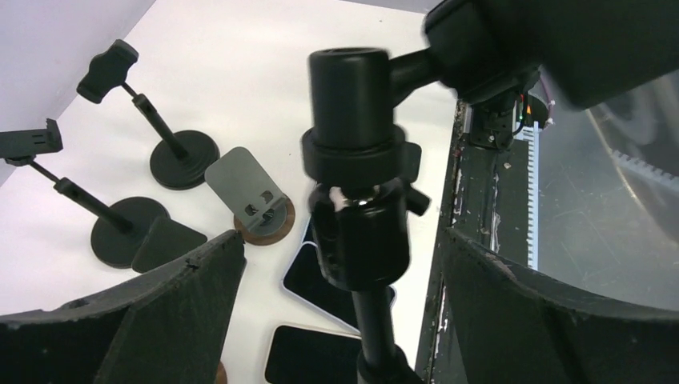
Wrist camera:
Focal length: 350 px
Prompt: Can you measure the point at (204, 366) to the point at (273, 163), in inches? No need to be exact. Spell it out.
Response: Nineteen inches.

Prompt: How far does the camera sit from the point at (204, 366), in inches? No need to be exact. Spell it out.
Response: Four inches.

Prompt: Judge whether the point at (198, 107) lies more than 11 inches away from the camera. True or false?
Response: True.

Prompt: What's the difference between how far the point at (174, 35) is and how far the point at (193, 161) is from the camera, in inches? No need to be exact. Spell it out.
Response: Six inches.

